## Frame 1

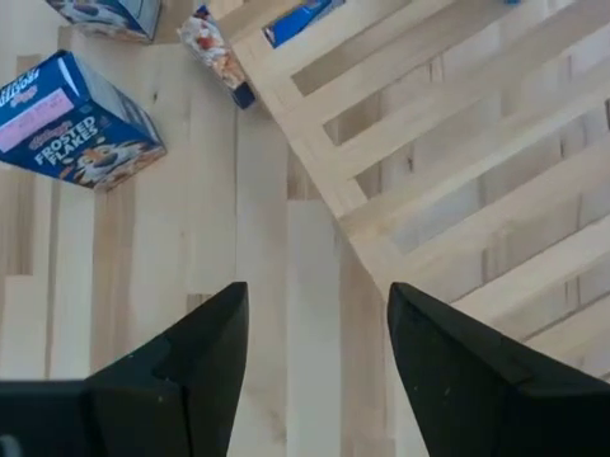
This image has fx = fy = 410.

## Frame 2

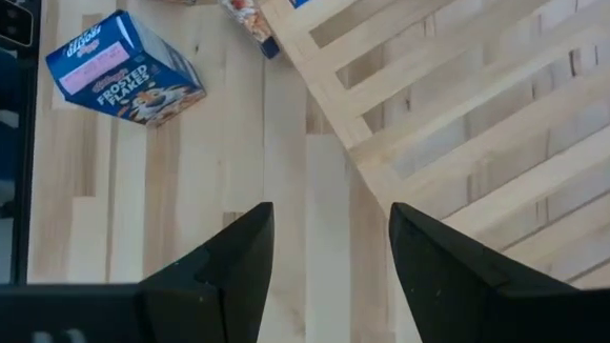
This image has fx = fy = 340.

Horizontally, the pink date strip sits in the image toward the left.
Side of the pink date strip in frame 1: left.
